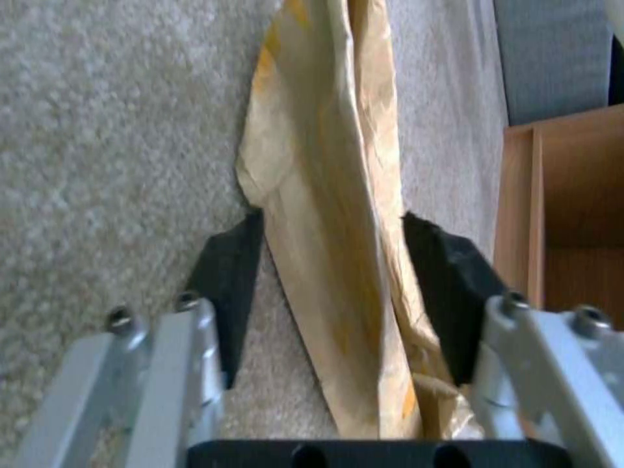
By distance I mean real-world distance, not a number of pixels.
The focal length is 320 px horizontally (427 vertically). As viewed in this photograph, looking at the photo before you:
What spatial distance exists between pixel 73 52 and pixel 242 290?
2.72 inches

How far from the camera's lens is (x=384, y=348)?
12.7cm

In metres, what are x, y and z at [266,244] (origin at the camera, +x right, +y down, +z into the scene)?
(-0.021, 0.003, 0.142)

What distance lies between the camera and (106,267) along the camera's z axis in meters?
0.09

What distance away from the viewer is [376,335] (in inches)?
5.04

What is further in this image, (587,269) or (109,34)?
(587,269)

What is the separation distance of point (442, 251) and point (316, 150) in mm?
55

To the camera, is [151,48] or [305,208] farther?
[305,208]

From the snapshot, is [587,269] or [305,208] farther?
[587,269]

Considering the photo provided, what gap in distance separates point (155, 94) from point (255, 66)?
0.05m

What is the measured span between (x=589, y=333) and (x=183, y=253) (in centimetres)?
11.7

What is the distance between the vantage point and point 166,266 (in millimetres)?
107

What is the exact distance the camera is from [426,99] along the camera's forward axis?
31.4 cm

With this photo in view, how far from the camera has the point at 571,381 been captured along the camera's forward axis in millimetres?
59

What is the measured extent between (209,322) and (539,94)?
2.828 ft

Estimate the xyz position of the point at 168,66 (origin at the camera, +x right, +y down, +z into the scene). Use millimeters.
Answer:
(-50, -44, 109)

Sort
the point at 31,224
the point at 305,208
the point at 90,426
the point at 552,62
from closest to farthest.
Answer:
the point at 90,426 < the point at 31,224 < the point at 305,208 < the point at 552,62

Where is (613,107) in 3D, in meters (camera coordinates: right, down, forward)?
(0.573, -0.182, 0.597)

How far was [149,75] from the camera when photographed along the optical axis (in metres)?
0.10

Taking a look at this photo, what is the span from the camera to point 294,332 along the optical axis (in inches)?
5.97

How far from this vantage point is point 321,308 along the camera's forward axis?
14.4cm

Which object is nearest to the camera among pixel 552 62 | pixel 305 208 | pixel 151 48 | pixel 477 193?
pixel 151 48

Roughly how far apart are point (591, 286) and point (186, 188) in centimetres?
94.2
